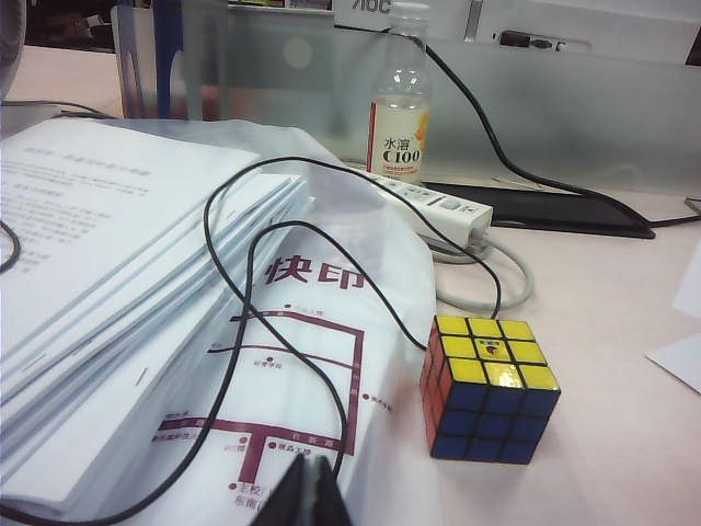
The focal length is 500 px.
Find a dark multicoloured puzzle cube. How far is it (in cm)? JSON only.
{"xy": [489, 386], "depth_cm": 24.9}
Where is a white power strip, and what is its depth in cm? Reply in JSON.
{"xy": [432, 207], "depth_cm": 46.8}
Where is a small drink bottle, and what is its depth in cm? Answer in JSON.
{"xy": [399, 121], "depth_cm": 52.8}
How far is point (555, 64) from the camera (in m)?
0.611
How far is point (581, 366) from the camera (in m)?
0.359
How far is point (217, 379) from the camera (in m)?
0.271
